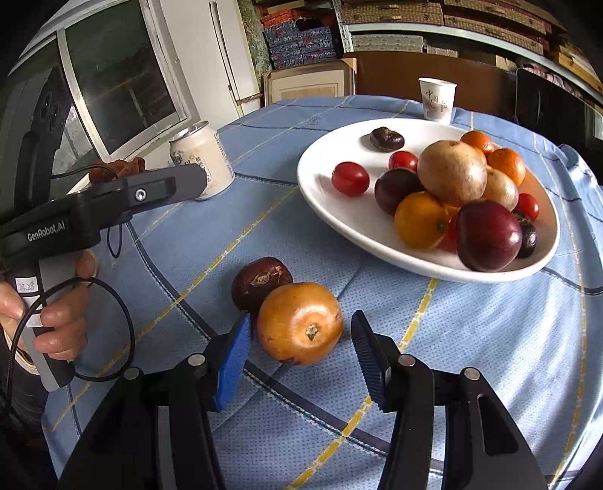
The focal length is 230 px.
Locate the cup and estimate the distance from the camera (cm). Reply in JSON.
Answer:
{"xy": [437, 100], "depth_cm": 28.9}

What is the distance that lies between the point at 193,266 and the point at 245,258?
0.178ft

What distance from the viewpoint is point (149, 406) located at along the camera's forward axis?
0.056 meters

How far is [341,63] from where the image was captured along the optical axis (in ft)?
3.077

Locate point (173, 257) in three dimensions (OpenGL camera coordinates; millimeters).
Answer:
(-133, 0, -213)

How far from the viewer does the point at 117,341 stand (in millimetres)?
152

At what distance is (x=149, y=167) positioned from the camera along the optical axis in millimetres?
1005

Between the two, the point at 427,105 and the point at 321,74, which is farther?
the point at 321,74

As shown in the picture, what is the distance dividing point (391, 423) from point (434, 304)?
76mm

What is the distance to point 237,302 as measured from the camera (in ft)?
0.475

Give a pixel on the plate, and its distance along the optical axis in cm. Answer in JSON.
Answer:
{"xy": [339, 211], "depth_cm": 18.2}

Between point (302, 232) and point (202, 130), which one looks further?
point (202, 130)

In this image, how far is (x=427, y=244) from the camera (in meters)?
0.131

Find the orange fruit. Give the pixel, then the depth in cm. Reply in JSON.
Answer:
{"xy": [300, 322], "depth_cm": 10.6}

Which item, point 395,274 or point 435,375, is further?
point 395,274

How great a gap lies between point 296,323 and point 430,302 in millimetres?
88

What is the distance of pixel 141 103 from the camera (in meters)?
0.870

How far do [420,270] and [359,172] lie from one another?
10.6 cm

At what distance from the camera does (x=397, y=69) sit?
0.828 metres

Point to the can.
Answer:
[204, 164]

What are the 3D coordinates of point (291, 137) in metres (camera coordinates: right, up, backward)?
(-0.020, 0.206, -0.360)
